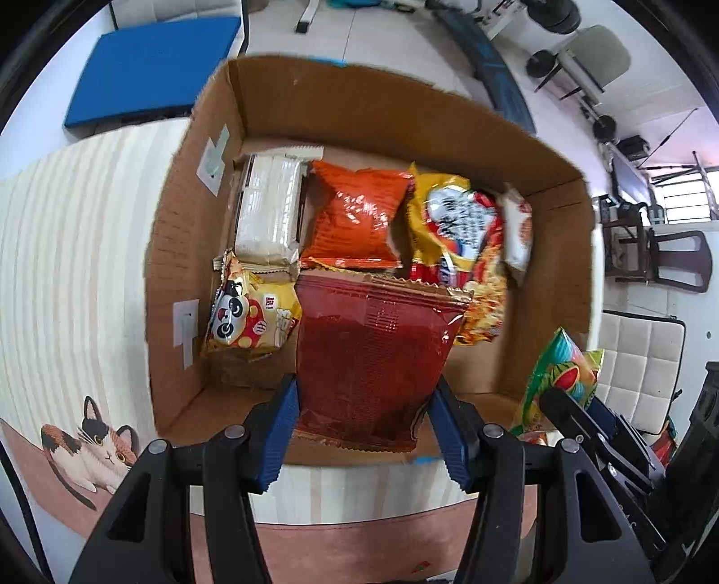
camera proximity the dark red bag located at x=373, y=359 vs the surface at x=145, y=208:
the dark red bag located at x=373, y=359
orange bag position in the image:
x=355, y=221
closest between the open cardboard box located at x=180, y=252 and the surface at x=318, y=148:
the open cardboard box located at x=180, y=252
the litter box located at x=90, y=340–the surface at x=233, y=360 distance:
not found
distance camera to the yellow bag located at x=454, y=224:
9 inches
